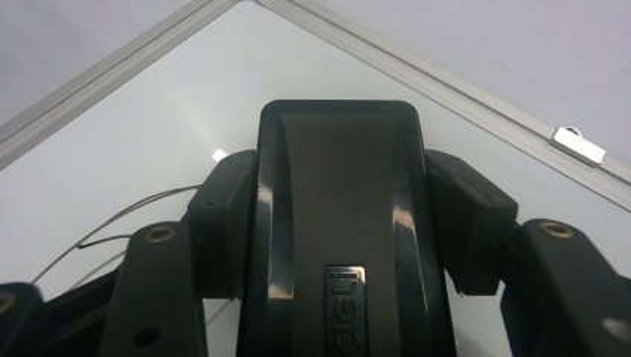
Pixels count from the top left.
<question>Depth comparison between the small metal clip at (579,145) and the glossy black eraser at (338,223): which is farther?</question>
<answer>the small metal clip</answer>
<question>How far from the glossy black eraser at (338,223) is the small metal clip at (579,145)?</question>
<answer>11.7 centimeters</answer>
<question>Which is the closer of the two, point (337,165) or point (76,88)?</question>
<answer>point (337,165)</answer>
